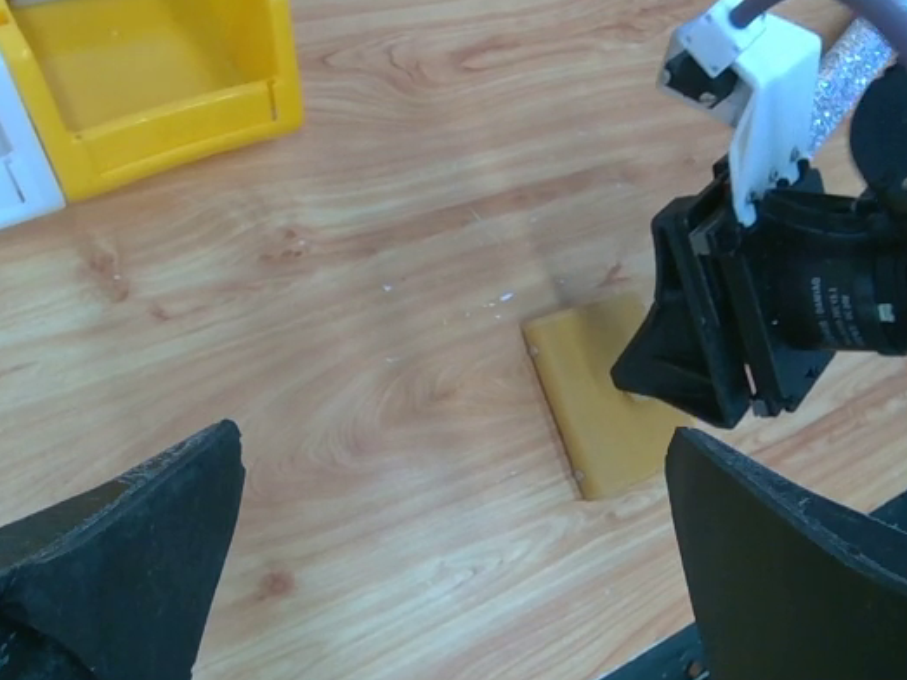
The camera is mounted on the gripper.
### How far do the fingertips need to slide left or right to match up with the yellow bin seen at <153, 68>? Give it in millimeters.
For the yellow bin seen at <153, 68>: 161 mm to the left.

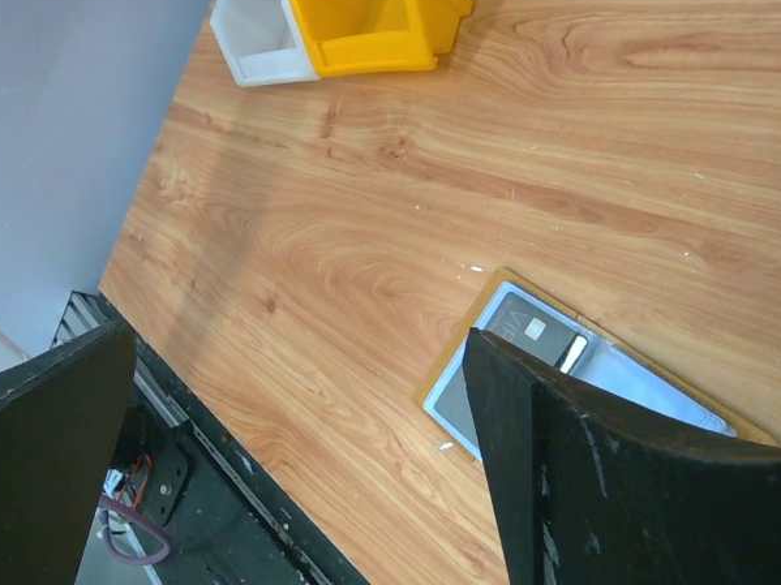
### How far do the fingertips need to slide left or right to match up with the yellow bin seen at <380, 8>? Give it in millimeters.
For the yellow bin seen at <380, 8>: 57 mm to the right.

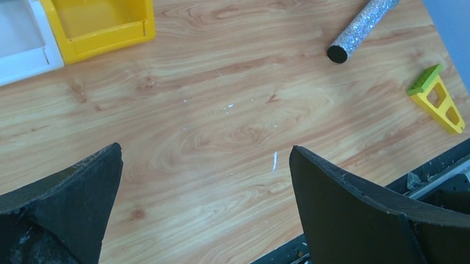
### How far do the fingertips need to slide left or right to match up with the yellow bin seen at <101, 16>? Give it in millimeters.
For the yellow bin seen at <101, 16>: 148 mm to the left.

